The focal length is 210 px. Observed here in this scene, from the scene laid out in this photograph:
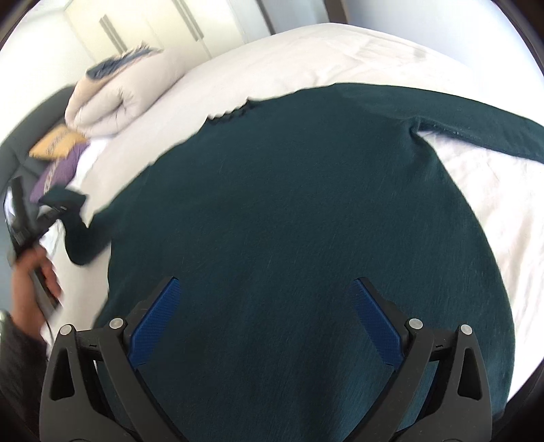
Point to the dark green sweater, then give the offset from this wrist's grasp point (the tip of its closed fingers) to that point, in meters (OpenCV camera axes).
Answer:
[289, 203], offset (0.023, -0.055, 0.093)

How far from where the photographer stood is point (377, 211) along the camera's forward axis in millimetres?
186

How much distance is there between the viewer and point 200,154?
0.353 meters

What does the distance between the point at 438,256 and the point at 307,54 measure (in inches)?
28.35

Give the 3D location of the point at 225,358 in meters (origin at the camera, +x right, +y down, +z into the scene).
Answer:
(-0.035, 0.119, 0.154)

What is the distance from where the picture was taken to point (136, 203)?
0.360 meters

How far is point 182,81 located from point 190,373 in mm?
1503

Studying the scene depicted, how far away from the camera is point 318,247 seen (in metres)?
0.184

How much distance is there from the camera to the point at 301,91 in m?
0.378

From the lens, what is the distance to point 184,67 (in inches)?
42.96

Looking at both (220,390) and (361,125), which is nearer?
(220,390)

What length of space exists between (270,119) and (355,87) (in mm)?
186

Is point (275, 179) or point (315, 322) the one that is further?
point (275, 179)

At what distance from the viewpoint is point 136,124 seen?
3.016ft

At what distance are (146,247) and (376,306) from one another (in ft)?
0.983

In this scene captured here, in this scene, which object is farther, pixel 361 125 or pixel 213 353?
pixel 361 125

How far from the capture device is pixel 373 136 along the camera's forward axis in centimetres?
24.4

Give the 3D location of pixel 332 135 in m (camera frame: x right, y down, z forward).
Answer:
(0.090, -0.118, 0.267)

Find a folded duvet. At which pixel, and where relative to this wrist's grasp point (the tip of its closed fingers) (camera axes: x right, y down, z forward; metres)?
(115, 99), offset (-0.836, -0.708, 0.669)
